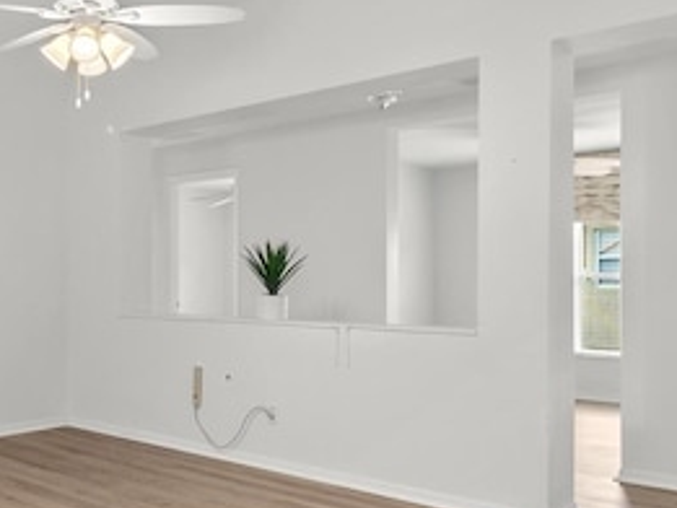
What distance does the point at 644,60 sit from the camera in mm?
5269

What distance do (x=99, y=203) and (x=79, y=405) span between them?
5.10ft

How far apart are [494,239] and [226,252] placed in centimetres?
585

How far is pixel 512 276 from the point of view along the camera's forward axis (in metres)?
4.14

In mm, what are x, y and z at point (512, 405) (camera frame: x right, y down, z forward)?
(777, 723, 4089)

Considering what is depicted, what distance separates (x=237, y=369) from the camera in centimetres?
518

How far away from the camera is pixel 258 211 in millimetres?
7458

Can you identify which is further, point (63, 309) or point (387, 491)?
point (63, 309)

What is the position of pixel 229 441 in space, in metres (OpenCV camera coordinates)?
(-0.71, 1.20, 5.15)

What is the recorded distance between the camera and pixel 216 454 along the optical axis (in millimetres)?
5177

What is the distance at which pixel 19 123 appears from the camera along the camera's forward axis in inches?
227

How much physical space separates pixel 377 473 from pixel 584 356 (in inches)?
180

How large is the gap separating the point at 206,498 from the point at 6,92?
3346 millimetres

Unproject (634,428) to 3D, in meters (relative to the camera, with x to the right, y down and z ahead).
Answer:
(1.65, 1.03, 5.20)

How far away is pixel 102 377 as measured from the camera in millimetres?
5858

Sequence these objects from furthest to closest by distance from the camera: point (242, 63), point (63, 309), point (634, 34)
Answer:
point (63, 309), point (242, 63), point (634, 34)

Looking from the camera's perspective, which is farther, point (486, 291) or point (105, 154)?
point (105, 154)

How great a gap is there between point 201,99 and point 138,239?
120cm

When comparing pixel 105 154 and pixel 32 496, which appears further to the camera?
pixel 105 154

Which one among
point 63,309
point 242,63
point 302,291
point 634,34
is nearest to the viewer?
point 634,34

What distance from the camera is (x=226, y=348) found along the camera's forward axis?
524cm

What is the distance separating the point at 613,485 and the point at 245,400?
214 cm

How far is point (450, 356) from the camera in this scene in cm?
430
